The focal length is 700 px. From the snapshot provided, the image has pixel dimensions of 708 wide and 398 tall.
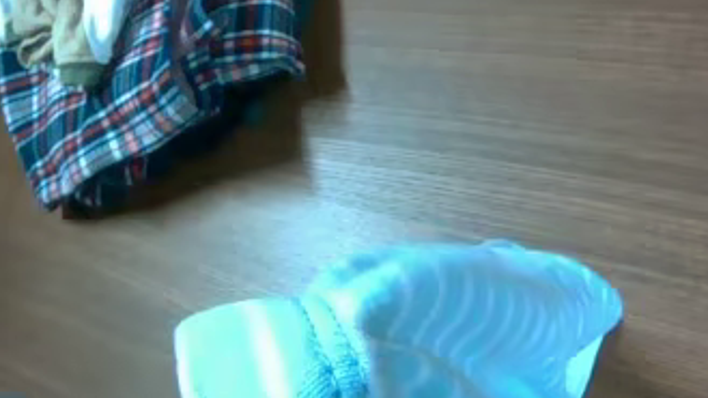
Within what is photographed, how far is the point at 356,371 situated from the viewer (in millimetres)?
91

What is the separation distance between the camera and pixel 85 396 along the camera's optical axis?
0.457 meters

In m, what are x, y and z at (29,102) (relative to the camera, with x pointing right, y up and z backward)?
(-0.239, 0.071, -0.493)

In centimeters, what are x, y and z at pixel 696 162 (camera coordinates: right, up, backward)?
(16.6, 1.8, -35.4)

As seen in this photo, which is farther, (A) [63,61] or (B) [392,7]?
(B) [392,7]

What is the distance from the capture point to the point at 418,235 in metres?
0.399

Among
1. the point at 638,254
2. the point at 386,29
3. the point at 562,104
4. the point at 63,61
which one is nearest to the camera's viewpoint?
the point at 638,254

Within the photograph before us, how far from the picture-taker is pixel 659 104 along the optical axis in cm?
37.0

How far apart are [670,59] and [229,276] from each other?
280 mm

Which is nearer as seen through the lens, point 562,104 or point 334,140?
point 562,104

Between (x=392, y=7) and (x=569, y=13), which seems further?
(x=392, y=7)

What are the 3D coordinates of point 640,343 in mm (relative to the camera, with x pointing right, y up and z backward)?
(132, -67, -336)

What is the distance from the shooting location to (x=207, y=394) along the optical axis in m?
0.085

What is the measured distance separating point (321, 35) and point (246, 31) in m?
0.071

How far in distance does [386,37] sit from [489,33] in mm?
67

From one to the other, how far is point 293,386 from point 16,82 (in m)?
0.494

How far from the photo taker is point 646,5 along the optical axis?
0.390 meters

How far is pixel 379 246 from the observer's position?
40.6 cm

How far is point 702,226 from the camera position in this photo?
0.343 metres

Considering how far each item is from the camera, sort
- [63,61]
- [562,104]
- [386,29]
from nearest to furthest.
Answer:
[562,104] → [63,61] → [386,29]

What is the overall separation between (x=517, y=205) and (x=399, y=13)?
0.154 metres

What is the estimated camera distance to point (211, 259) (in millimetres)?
450

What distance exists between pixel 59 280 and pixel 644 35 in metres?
0.418
